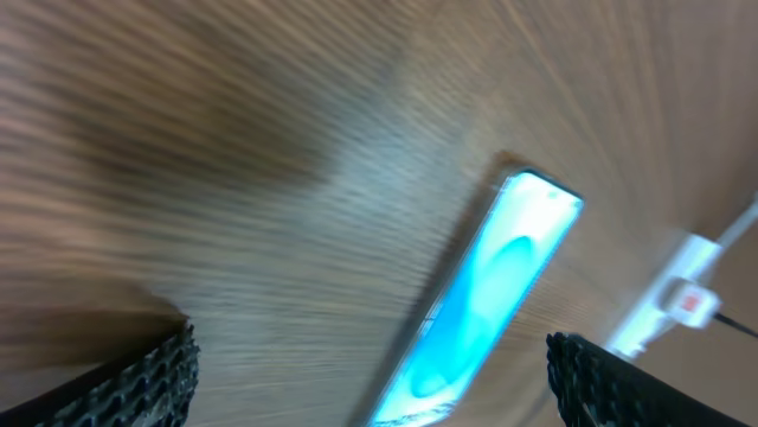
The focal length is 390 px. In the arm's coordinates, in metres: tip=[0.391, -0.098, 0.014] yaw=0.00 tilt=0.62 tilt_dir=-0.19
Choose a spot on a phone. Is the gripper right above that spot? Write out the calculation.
Phone: at (533, 209)
Spot straight below the gripper: (319, 281)
Error right in the picture ≈ 0.095 m
Error up in the picture ≈ -0.003 m
Picture right, in the arm's axes = (cos(yaw), sin(yaw)) = (cos(0.00), sin(0.00)) = (1.000, 0.000)
Picture up, in the arm's axes = (-sin(yaw), cos(yaw)) = (0.000, 1.000)
Move = error right * picture right + error up * picture up = 0.095 * (1.000, 0.000) + (-0.003) * (0.000, 1.000) = (0.095, -0.003) m
Target = tip + move = (0.391, -0.098) + (0.095, -0.003) = (0.486, -0.101) m
Length of the move = sqrt(0.095^2 + (-0.003)^2) = 0.095 m
Lined up (within 0.02 m)? 0.095 >= 0.02, so no
